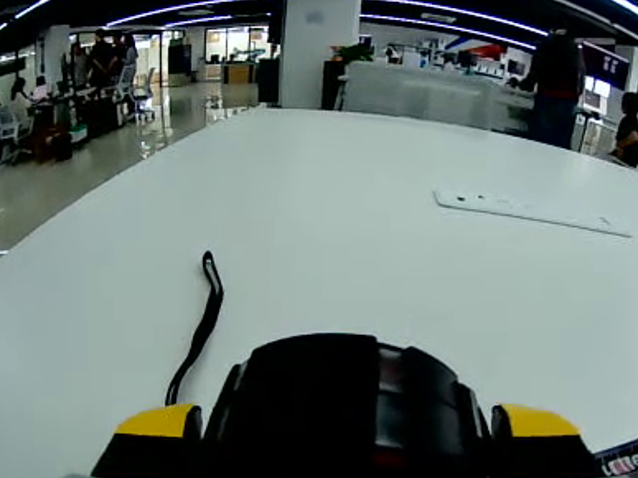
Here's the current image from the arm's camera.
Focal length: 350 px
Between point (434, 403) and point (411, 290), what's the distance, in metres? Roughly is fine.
0.17 metres
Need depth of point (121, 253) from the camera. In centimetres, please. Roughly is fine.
27 centimetres
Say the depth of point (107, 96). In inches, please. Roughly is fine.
158 inches
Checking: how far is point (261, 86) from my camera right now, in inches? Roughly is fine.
203 inches
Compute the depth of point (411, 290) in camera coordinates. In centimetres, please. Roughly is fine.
24 centimetres
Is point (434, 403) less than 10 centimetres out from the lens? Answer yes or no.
yes
